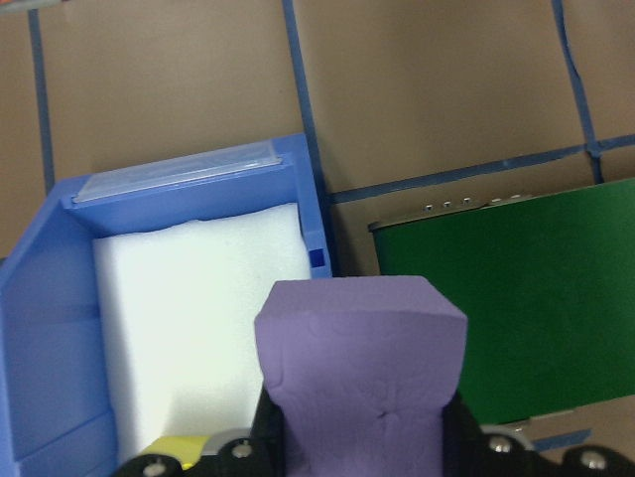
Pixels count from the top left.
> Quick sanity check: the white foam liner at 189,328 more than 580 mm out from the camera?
No
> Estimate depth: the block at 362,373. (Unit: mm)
125
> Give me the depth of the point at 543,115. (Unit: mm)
407
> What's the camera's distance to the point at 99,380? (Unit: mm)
346
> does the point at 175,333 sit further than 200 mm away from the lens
Yes
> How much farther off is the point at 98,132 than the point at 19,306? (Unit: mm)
128
